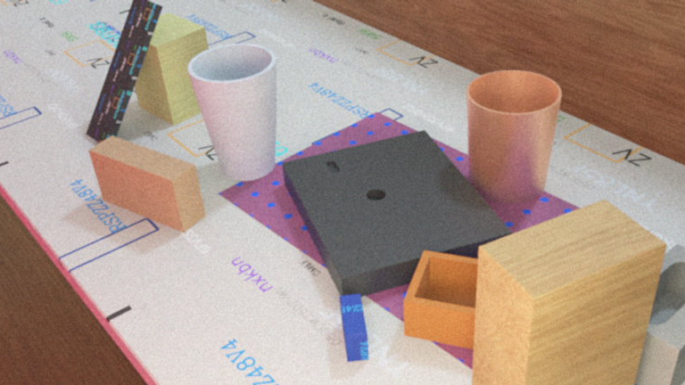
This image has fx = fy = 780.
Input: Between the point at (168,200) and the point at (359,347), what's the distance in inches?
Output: 11.2 inches
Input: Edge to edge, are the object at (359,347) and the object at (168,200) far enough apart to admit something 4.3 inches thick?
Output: yep
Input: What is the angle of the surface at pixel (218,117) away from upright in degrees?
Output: 7 deg
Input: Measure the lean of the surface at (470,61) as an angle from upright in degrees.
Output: 0 deg
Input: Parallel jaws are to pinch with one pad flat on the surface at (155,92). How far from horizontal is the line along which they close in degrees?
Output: 0 deg
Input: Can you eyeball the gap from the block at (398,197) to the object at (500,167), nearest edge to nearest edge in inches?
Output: 0.6 inches
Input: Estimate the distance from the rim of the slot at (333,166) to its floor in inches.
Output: 0.2 inches
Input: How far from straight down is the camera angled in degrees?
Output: 55 deg
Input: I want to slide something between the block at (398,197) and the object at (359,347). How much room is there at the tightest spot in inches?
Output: 1.0 inches
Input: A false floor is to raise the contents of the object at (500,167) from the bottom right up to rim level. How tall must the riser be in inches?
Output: 4.3 inches
